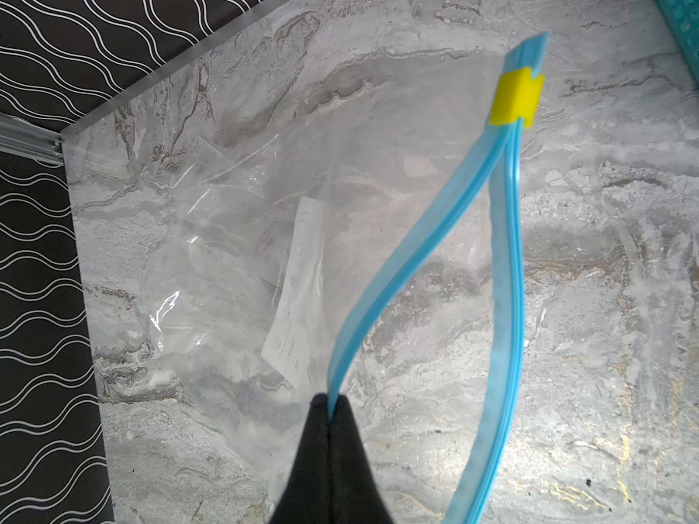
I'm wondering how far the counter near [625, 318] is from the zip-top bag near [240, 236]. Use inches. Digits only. 13.8
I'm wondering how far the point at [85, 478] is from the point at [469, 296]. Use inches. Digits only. 21.6
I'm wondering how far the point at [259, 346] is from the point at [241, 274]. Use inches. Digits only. 3.0
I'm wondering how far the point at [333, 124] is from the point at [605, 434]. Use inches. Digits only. 13.2
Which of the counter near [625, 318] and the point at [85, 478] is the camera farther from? point at [85, 478]
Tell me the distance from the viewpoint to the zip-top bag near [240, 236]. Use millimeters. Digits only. 324
